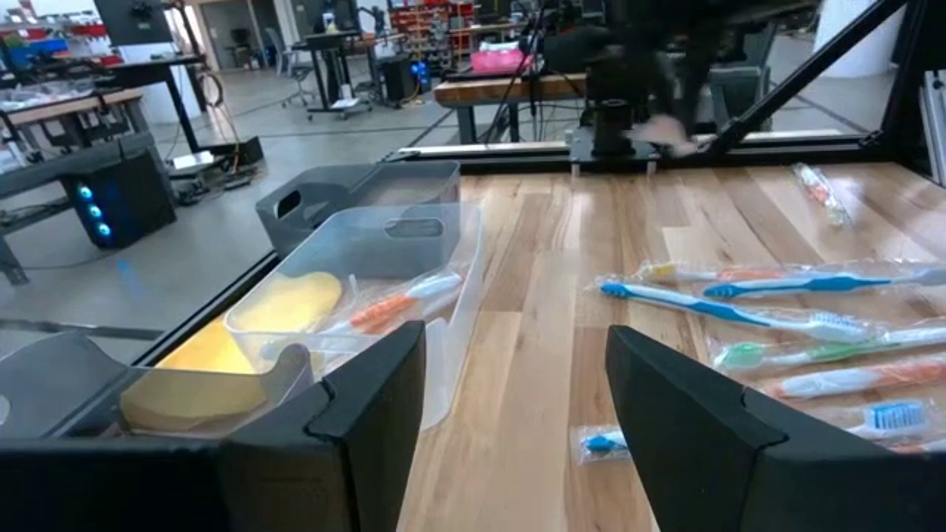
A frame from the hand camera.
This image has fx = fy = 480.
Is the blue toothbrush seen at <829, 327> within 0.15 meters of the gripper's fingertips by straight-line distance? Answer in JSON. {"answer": false}
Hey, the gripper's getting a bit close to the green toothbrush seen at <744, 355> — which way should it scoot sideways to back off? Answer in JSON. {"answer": "left"}
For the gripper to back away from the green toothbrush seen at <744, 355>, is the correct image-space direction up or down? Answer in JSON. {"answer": "up"}
